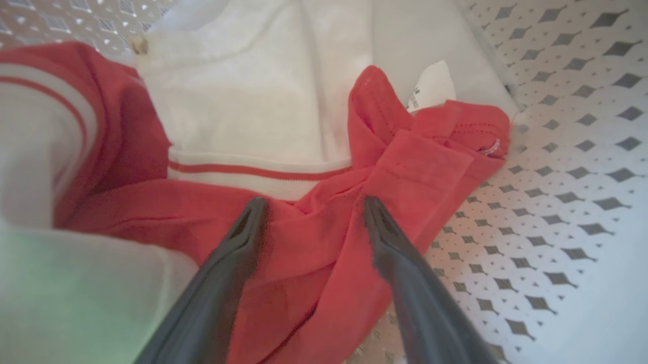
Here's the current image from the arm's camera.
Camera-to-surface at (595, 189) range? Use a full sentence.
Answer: The camera depth at the surface at (595, 189) is 0.09 m.
